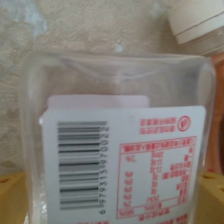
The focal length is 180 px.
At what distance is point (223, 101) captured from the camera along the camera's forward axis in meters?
0.08

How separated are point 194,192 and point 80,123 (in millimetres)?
53

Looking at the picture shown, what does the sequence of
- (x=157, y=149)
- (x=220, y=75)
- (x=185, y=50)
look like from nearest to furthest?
(x=157, y=149) → (x=220, y=75) → (x=185, y=50)

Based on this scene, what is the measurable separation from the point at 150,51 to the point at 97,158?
0.07 metres

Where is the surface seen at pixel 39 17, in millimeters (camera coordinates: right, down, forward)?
(-32, -42, 78)

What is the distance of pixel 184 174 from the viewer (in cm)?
6.5

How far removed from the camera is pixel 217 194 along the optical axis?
2.58 inches

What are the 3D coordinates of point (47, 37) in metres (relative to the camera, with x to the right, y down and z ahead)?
(-0.030, -0.034, 0.081)

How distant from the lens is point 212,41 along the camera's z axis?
3.21 inches

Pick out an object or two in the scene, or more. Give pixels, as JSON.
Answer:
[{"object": "clear bottle", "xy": [117, 140]}]

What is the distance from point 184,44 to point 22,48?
77 mm

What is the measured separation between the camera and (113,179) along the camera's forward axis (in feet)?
0.19

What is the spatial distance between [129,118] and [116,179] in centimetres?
2.0

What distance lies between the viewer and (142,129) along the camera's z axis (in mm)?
57

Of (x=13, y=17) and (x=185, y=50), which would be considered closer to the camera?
(x=13, y=17)

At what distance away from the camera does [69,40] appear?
0.279ft

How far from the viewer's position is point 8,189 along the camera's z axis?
2.88 inches

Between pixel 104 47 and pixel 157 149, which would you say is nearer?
pixel 157 149
